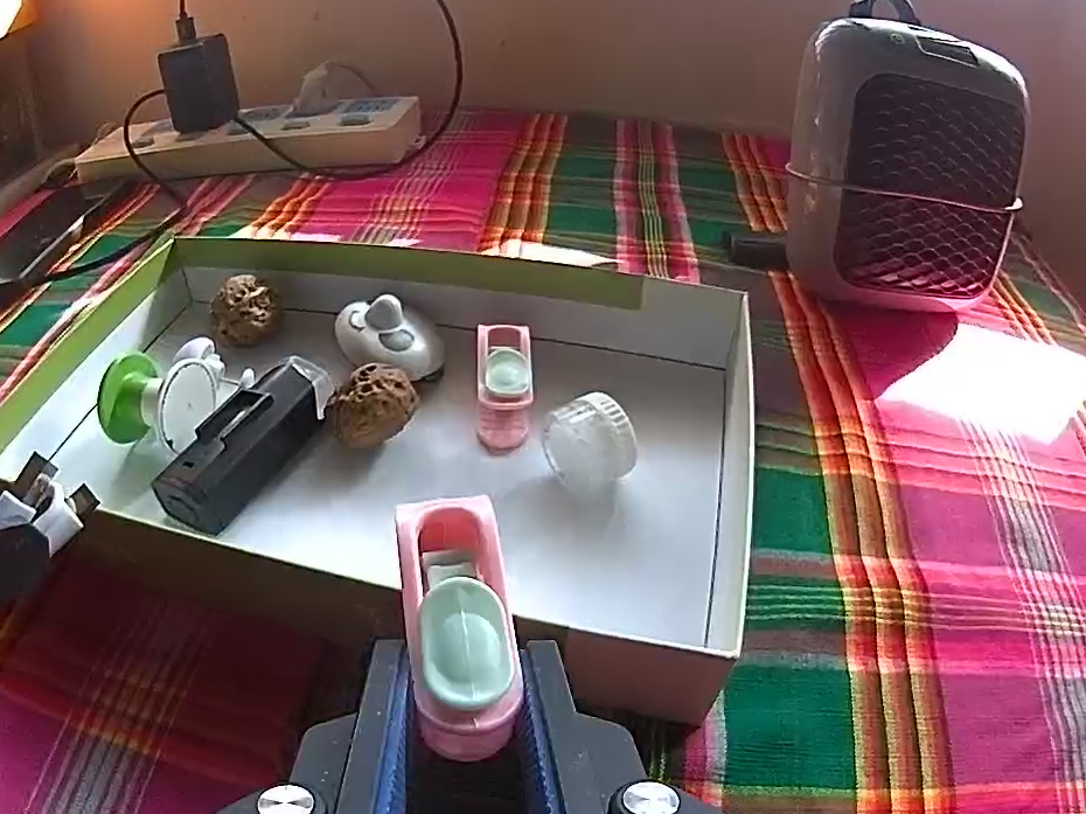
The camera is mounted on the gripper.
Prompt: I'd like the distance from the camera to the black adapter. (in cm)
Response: 41 cm.

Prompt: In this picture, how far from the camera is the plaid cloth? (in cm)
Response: About 16 cm.

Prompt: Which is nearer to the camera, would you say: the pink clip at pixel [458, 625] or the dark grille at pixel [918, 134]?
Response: It looks like the pink clip is nearer.

